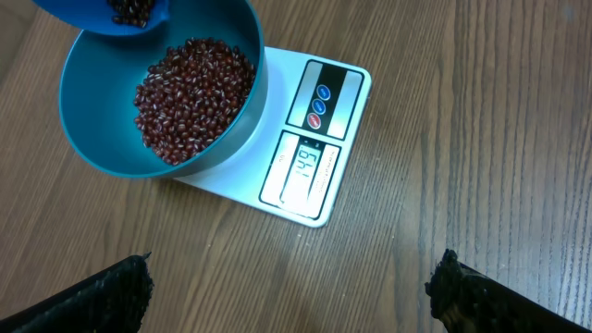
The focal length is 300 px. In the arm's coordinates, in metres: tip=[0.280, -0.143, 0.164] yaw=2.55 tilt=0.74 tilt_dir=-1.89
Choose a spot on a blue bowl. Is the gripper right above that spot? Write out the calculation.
Blue bowl: pixel (109, 60)
Going straight down, the gripper lands at: (342, 255)
Offset right in the picture ~ -0.192 m
Offset up in the picture ~ 0.164 m
Picture right, in the arm's axes = (cos(yaw), sin(yaw)) = (cos(2.55), sin(2.55)) = (-0.830, 0.558)
Picture up, in the arm's axes = (-sin(yaw), cos(yaw)) = (-0.558, -0.830)
Move = offset right * picture right + offset up * picture up = -0.192 * (-0.830, 0.558) + 0.164 * (-0.558, -0.830) = (0.068, -0.243) m
Target = tip + move = (0.280, -0.143) + (0.068, -0.243) = (0.348, -0.386) m
Distance to move = sqrt(0.068**2 + (-0.243)**2) = 0.252 m
Lined up (within 0.02 m)? 0.252 >= 0.02, so no
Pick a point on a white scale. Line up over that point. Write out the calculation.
White scale: pixel (280, 176)
Going straight down, the gripper lands at: (342, 255)
Offset right in the picture ~ -0.050 m
Offset up in the picture ~ 0.067 m
Picture right, in the arm's axes = (cos(yaw), sin(yaw)) = (cos(2.55), sin(2.55)) = (-0.830, 0.558)
Picture up, in the arm's axes = (-sin(yaw), cos(yaw)) = (-0.558, -0.830)
Move = offset right * picture right + offset up * picture up = -0.050 * (-0.830, 0.558) + 0.067 * (-0.558, -0.830) = (0.004, -0.084) m
Target = tip + move = (0.280, -0.143) + (0.004, -0.084) = (0.284, -0.227) m
Distance to move = sqrt(0.004**2 + (-0.084)**2) = 0.084 m
Already lined up (within 0.02 m)? 0.084 >= 0.02, so no
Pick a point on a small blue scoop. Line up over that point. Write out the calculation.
Small blue scoop: pixel (89, 14)
Going straight down, the gripper lands at: (342, 255)
Offset right in the picture ~ -0.186 m
Offset up in the picture ~ 0.185 m
Picture right, in the arm's axes = (cos(yaw), sin(yaw)) = (cos(2.55), sin(2.55)) = (-0.830, 0.558)
Picture up, in the arm's axes = (-sin(yaw), cos(yaw)) = (-0.558, -0.830)
Move = offset right * picture right + offset up * picture up = -0.186 * (-0.830, 0.558) + 0.185 * (-0.558, -0.830) = (0.051, -0.257) m
Target = tip + move = (0.280, -0.143) + (0.051, -0.257) = (0.331, -0.400) m
Distance to move = sqrt(0.051**2 + (-0.257)**2) = 0.262 m
Already lined up (within 0.02 m)? 0.262 >= 0.02, so no
